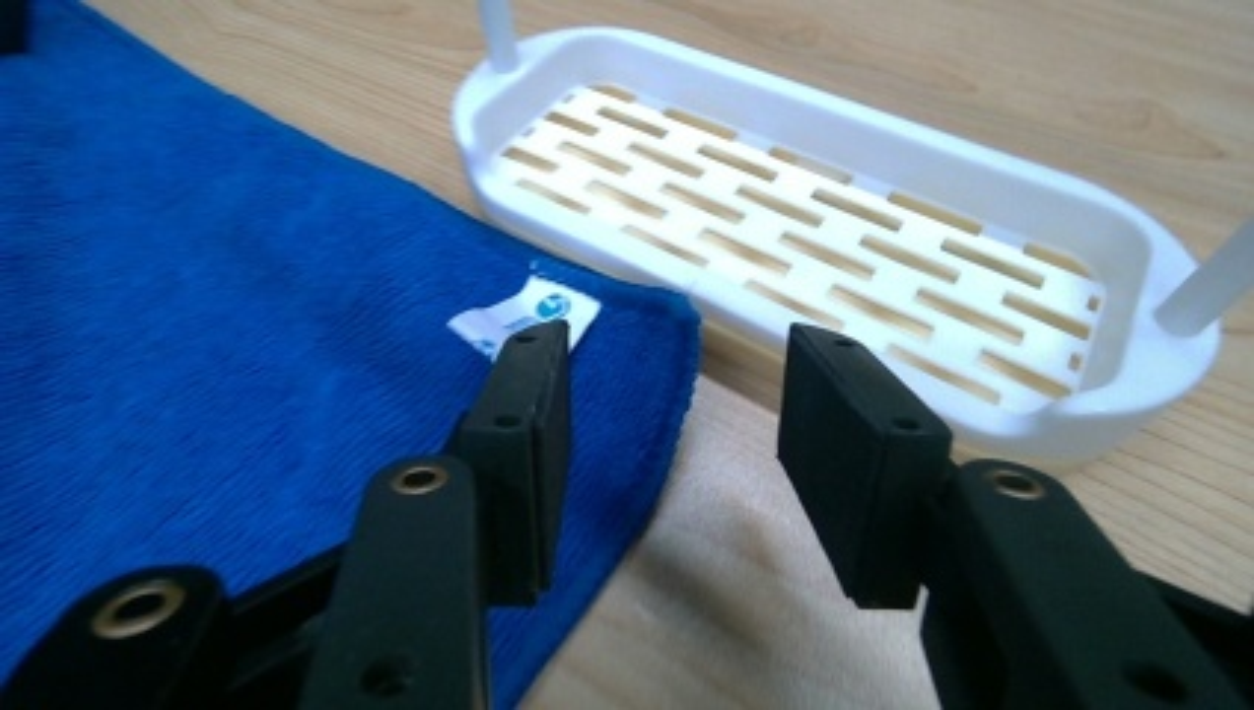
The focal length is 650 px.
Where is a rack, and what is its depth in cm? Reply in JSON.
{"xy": [826, 190], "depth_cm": 15.4}
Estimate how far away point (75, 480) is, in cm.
12.7
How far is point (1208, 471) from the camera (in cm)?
12.5
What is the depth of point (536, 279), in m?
0.150
